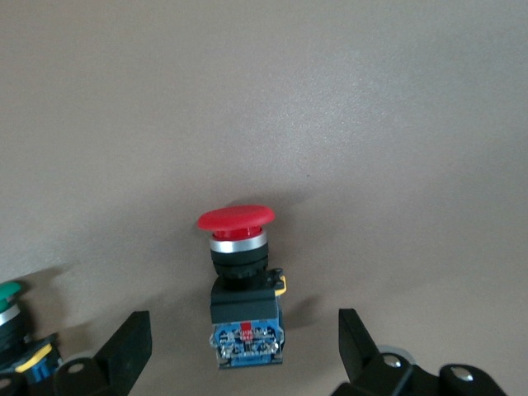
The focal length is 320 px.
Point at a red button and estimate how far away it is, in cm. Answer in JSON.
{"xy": [233, 223], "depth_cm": 15.6}
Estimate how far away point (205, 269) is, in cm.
18.3
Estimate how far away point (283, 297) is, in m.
0.184
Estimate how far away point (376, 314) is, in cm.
18.3
